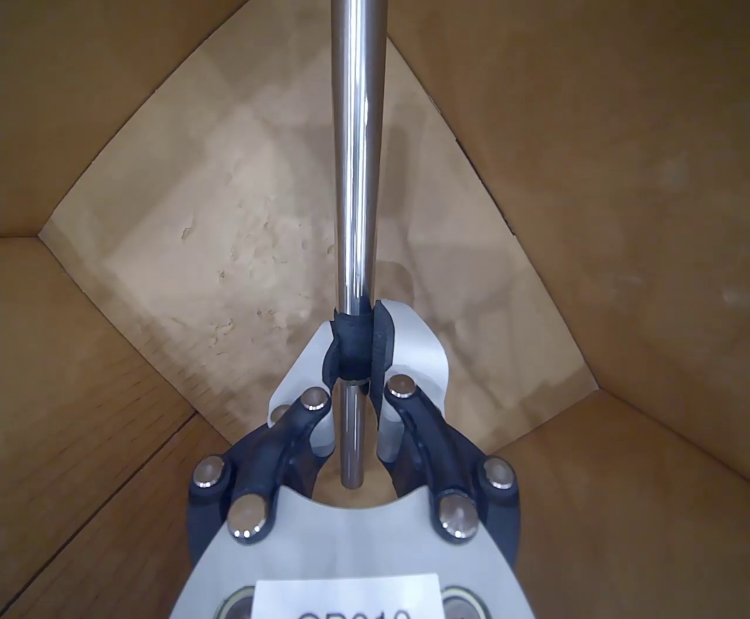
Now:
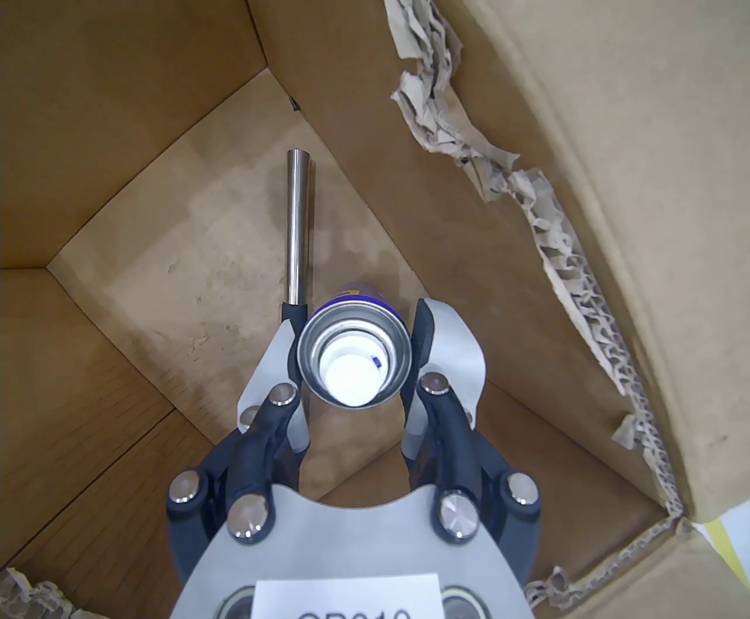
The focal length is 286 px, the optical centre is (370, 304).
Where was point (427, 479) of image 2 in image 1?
on the gripper
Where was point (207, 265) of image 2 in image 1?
[231, 228]
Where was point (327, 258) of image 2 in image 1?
[395, 218]
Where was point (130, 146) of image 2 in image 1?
[121, 49]
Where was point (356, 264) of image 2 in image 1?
[435, 227]
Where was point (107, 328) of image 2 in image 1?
[111, 311]
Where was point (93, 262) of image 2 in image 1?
[90, 227]
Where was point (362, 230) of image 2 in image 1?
[447, 176]
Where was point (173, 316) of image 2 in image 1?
[190, 297]
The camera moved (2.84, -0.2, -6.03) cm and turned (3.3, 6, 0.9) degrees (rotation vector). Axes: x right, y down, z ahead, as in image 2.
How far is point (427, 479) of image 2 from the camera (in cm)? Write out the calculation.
Same point in image 1: it moves with the camera, so can't triangulate
Depth by eye ≈ 7.2 cm
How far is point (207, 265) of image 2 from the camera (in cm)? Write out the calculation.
Same point in image 1: (231, 228)
Lens distortion: small
Corrected for the turn = (231, 228) rotated by (-3.3, -6, -0.9) degrees = (193, 244)
Shift in y = 244 − 265 = -21 px
Pixels from centre = 244 − 304 = -60 px
Depth = (focal length × move down − pixels from centre × move ahead) ÷ shift = (286 × (-0.2) − (-60) × (-6.03)) ÷ (-21) = (-57.2 − 361.8) ÷ (-21) = -419 ÷ (-21) = 20.0 cm
